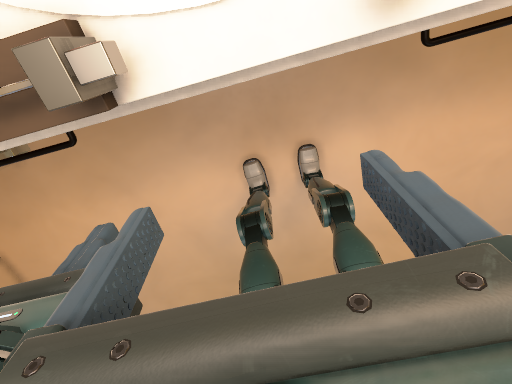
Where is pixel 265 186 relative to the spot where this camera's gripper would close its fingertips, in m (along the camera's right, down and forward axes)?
(0.042, -0.027, 1.135)

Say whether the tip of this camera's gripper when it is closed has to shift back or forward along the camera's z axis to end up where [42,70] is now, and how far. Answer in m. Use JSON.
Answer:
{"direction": "forward", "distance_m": 0.122}

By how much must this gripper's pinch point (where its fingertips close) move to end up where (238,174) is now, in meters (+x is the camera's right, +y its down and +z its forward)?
(-0.083, -0.086, 1.231)

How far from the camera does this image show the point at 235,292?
1.752 m

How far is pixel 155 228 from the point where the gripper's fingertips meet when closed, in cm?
5.6

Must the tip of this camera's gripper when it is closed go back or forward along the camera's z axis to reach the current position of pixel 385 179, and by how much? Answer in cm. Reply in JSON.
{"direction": "back", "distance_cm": 3.7}

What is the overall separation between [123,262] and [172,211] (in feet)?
4.607

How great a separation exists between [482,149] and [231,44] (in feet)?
4.853

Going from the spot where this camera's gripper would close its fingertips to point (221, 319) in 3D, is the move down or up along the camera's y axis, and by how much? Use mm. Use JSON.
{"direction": "down", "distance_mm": 25}

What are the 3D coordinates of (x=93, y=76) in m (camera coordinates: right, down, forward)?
(-0.160, -0.114, 0.286)

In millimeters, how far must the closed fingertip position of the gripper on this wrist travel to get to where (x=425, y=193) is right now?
79

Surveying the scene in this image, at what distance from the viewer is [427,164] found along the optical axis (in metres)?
1.382

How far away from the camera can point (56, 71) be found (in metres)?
0.275

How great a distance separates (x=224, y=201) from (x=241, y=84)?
56.3 centimetres

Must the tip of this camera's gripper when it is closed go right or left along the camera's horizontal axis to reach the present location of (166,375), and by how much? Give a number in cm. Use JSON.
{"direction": "left", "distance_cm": 1.6}

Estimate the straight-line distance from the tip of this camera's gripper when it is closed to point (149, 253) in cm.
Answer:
6.0

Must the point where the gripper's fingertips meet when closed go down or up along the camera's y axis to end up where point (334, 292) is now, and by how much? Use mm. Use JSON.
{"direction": "down", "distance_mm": 18}

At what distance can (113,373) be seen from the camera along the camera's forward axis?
57mm

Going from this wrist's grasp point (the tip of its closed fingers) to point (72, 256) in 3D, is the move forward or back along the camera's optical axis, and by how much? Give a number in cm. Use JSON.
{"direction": "forward", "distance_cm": 9.1}

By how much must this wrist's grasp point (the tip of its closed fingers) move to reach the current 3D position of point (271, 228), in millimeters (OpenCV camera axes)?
(50, 115, 780)
